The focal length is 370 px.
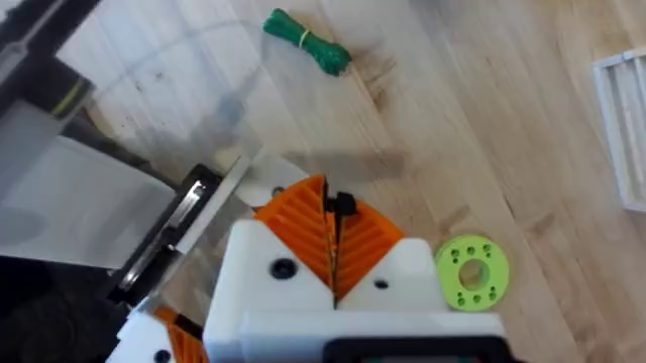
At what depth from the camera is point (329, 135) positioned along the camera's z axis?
42.4cm

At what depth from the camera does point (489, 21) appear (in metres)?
0.43

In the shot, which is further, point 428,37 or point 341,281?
point 428,37

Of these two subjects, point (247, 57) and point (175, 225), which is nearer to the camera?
point (175, 225)

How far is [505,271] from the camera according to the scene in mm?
429

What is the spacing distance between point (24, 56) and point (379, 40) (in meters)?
0.36

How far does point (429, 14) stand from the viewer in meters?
0.43

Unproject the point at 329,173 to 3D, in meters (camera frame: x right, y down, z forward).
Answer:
(0.002, -0.002, 0.427)

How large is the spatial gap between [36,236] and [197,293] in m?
0.28

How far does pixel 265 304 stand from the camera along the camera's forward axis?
0.12 metres

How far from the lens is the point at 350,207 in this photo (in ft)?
0.59

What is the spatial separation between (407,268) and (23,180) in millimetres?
159

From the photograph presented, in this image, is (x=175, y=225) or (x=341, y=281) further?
(x=175, y=225)

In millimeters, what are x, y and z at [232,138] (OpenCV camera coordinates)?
(-107, -42, 416)

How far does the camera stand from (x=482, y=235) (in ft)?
1.46

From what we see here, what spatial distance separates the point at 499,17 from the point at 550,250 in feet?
0.95

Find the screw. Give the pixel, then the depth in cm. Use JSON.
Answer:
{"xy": [343, 205], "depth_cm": 18.1}

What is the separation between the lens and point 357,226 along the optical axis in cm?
17.0
